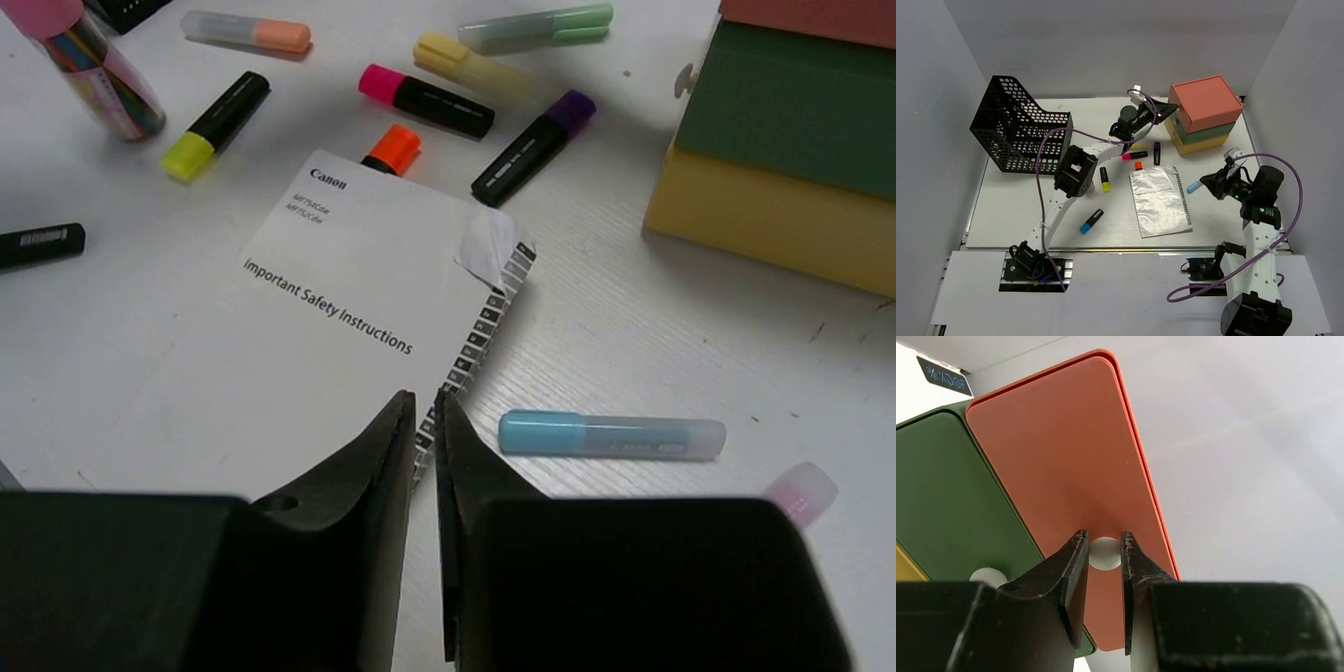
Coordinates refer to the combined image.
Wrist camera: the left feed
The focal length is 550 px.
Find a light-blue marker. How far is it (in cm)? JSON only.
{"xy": [608, 436], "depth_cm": 29.0}
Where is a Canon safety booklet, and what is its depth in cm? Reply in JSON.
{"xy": [322, 336], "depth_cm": 32.9}
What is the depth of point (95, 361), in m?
0.36
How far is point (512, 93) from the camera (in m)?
0.40
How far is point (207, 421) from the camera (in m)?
0.33
